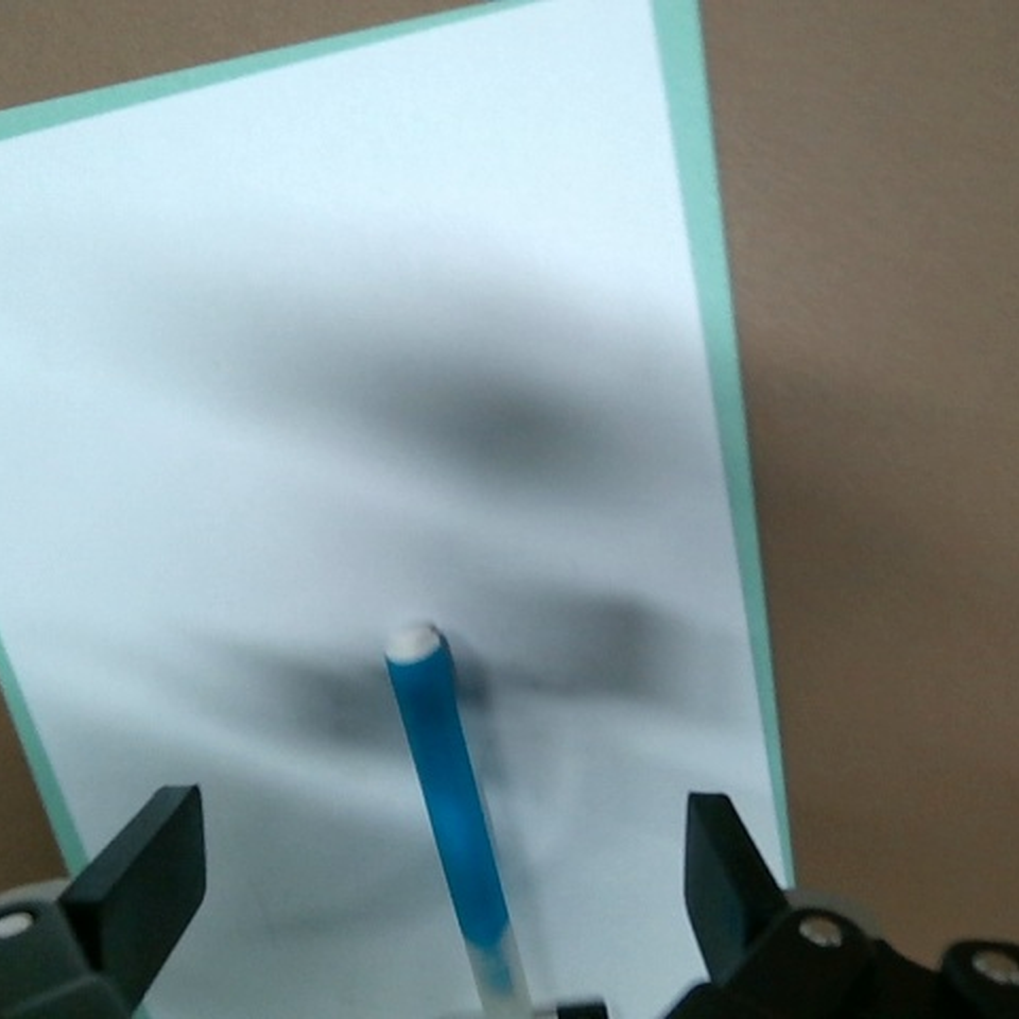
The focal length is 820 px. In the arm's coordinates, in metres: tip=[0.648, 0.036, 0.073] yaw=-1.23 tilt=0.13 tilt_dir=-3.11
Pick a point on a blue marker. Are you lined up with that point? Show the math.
Blue marker: pixel (448, 818)
Where the gripper would land: (475, 665)
Offset right in the picture: about -0.007 m
Offset up in the picture: about -0.042 m
Picture right, in the arm's axes = (cos(yaw), sin(yaw)) = (cos(-1.23), sin(-1.23)) = (0.334, -0.942)
Picture up, in the arm's axes = (-sin(yaw), cos(yaw)) = (0.942, 0.334)
Move = offset right * picture right + offset up * picture up = -0.007 * (0.334, -0.942) + (-0.042) * (0.942, 0.334) = (-0.042, -0.007) m
Goal = tip + move = (0.648, 0.036) + (-0.042, -0.007) = (0.606, 0.029) m
Distance to move = sqrt((-0.042)^2 + (-0.007)^2) = 0.043 m
Lined up (within 0.02 m)? 0.043 >= 0.02, so no
